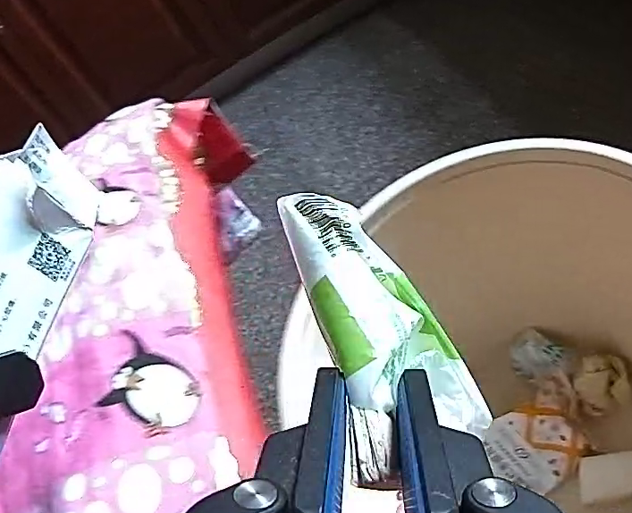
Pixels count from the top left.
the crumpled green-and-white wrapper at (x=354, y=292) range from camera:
13.3 cm
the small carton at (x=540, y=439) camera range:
42.7 cm
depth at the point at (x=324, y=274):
13.7 cm
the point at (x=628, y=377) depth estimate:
42.7 cm
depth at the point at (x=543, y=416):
43.6 cm
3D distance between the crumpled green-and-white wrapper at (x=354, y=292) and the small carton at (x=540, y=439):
37.5 cm
